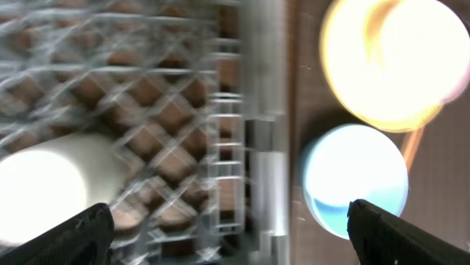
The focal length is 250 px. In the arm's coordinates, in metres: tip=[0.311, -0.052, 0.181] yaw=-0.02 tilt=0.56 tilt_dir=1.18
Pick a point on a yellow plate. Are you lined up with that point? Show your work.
Yellow plate: at (359, 6)
Where the gripper would land: (188, 165)
Offset right in the image ≈ 0.206 m
Offset up in the image ≈ 0.196 m
Image right, in the arm's axes = (cos(yaw), sin(yaw)) = (cos(-0.02), sin(-0.02)) = (1.000, -0.020)
Image up, in the arm's axes = (-sin(yaw), cos(yaw)) = (0.020, 1.000)
Move = offset right × image right + offset up × image up = 0.206 × (1.000, -0.020) + 0.196 × (0.020, 1.000) = (0.210, 0.192) m
Goal = tip + move = (0.311, -0.052) + (0.210, 0.192) = (0.521, 0.140) m
Length of the move = √(0.210² + 0.192²) = 0.285 m
Lined up (within 0.02 m)? 0.285 ≥ 0.02, so no
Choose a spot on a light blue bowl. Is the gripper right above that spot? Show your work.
Light blue bowl: at (352, 167)
Where the gripper would land: (188, 165)
Offset right in the image ≈ 0.190 m
Offset up in the image ≈ -0.002 m
Image right, in the arm's axes = (cos(yaw), sin(yaw)) = (cos(-0.02), sin(-0.02)) = (1.000, -0.020)
Image up, in the arm's axes = (-sin(yaw), cos(yaw)) = (0.020, 1.000)
Move = offset right × image right + offset up × image up = 0.190 × (1.000, -0.020) + (-0.002) × (0.020, 1.000) = (0.190, -0.006) m
Goal = tip + move = (0.311, -0.052) + (0.190, -0.006) = (0.501, -0.058) m
Length of the move = √(0.190² + (-0.006)²) = 0.190 m
Lined up (within 0.02 m)? 0.190 ≥ 0.02, so no
